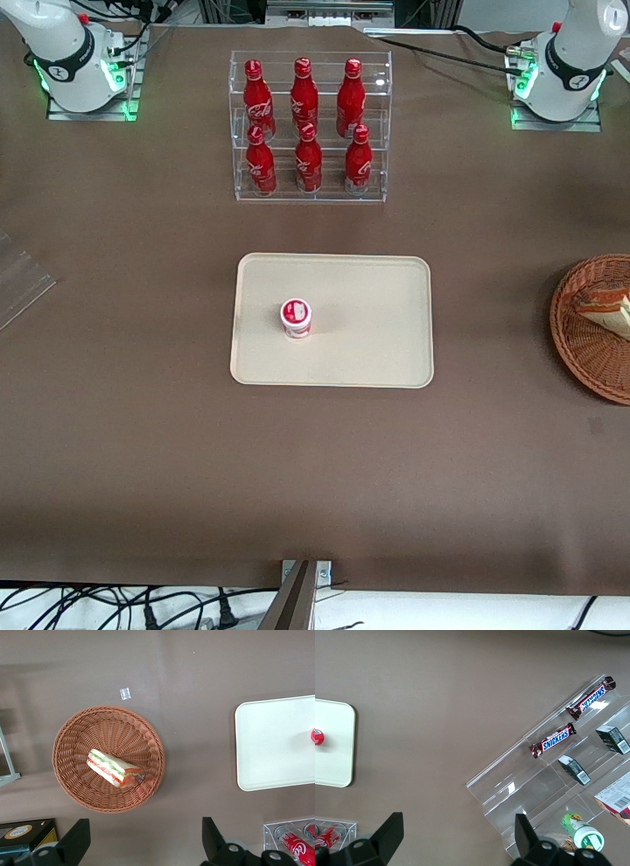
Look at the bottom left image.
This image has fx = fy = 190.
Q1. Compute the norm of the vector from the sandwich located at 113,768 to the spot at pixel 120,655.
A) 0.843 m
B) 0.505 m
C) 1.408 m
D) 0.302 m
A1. D

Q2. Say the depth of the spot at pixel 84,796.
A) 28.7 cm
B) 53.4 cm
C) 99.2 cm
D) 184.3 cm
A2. B

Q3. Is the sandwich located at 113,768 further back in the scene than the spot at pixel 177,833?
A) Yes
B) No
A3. B

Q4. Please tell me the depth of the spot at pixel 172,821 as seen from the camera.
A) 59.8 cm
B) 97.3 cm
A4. A

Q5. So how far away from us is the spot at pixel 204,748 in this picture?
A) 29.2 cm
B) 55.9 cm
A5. B

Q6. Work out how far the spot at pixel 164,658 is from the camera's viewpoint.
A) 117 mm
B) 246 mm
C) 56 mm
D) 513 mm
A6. D

